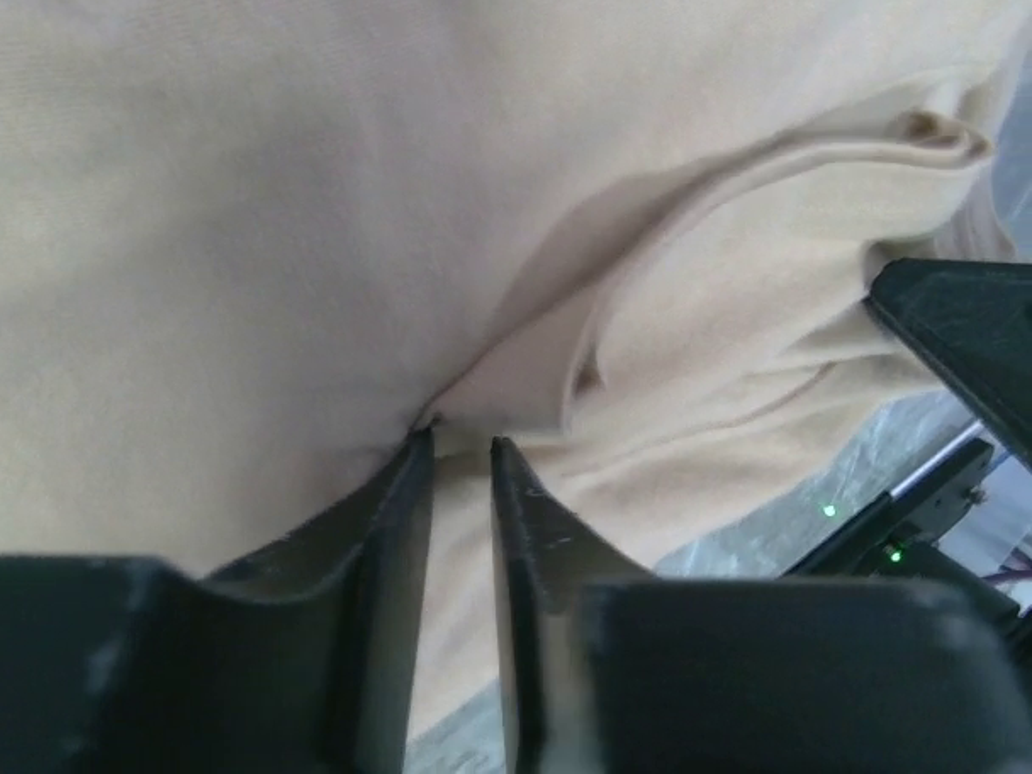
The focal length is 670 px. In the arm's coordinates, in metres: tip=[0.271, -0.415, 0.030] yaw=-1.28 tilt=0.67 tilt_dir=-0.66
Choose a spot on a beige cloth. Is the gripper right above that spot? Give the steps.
Beige cloth: at (282, 209)
Spot straight below the gripper: (452, 442)
Error right in the image ~ -0.029 m
Error up in the image ~ 0.057 m
Image right, in the arm's axes = (cos(yaw), sin(yaw)) = (cos(-1.28), sin(-1.28)) = (0.287, -0.958)
Image up, in the arm's axes = (-sin(yaw), cos(yaw)) = (0.958, 0.287)
Move = error right * image right + error up * image up = -0.029 * (0.287, -0.958) + 0.057 * (0.958, 0.287) = (0.046, 0.044) m
New position = tip + move = (0.271, -0.415) + (0.046, 0.044) = (0.317, -0.371) m
Distance to move = sqrt(0.046**2 + 0.044**2) = 0.064 m
Lined up (within 0.02 m)? 0.064 >= 0.02, so no
